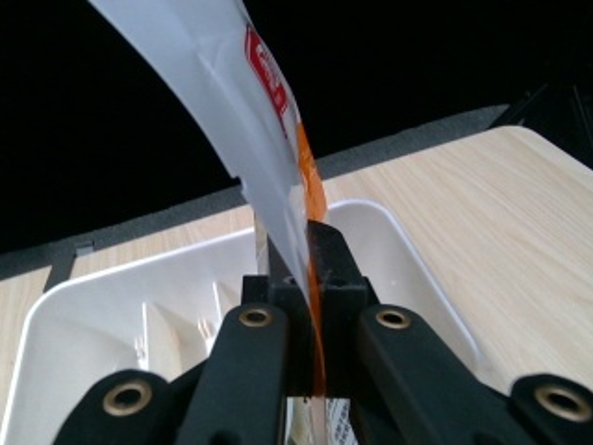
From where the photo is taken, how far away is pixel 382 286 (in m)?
0.29

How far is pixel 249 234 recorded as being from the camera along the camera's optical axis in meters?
0.26

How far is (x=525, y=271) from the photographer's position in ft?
1.09

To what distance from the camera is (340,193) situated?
417 mm

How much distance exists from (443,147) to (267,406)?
0.45m

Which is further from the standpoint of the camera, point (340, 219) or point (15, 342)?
point (15, 342)

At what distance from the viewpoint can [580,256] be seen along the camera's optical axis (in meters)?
0.34

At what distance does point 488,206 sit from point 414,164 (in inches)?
3.45

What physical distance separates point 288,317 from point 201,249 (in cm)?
18.7

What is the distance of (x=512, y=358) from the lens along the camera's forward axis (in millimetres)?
286

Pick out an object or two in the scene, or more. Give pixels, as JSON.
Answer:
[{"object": "pouch", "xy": [277, 158]}]

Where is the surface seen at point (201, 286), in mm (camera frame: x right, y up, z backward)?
(-67, -45, -278)

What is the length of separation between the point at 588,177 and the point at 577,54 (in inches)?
36.20

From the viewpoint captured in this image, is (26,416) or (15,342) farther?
(15,342)

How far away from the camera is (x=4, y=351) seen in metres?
0.32

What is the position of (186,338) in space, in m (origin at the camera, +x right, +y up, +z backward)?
(-0.086, -0.090, -0.305)

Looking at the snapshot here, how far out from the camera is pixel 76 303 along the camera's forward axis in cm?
25.3
